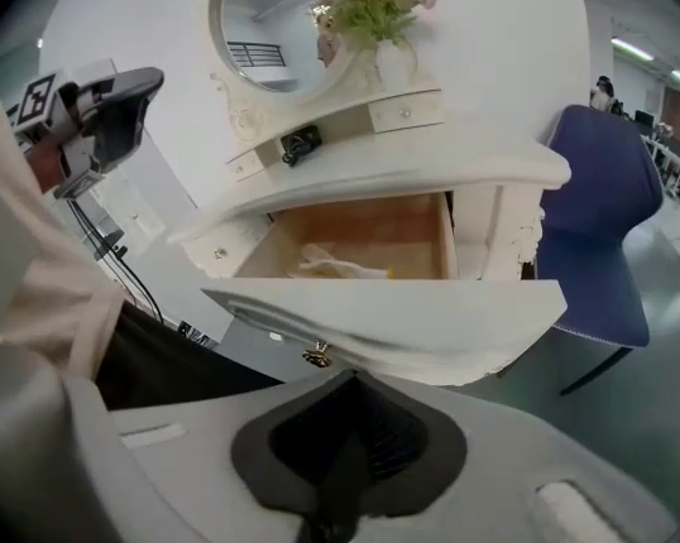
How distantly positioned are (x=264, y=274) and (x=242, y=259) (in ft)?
0.66

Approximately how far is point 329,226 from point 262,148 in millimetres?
402

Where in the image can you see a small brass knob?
[319,355]

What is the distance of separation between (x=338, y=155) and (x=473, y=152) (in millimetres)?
246

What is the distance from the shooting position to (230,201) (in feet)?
1.38

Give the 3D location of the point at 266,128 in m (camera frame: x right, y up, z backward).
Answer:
(-0.266, 0.505, -0.570)

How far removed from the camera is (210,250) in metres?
0.48

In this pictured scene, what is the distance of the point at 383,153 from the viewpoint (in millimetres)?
275

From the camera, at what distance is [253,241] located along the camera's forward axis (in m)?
0.42

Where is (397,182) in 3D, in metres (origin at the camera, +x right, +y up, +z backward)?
(0.064, 0.102, -0.201)

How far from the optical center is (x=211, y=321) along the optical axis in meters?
1.11

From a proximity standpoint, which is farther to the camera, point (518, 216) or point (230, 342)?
point (230, 342)

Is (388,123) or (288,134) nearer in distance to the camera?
(388,123)

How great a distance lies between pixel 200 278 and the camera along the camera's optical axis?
1.06 m

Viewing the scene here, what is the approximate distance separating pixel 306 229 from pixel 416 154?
26.6 cm

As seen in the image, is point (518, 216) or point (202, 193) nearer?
point (518, 216)

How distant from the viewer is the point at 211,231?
0.42 meters

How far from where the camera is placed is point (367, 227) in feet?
1.24
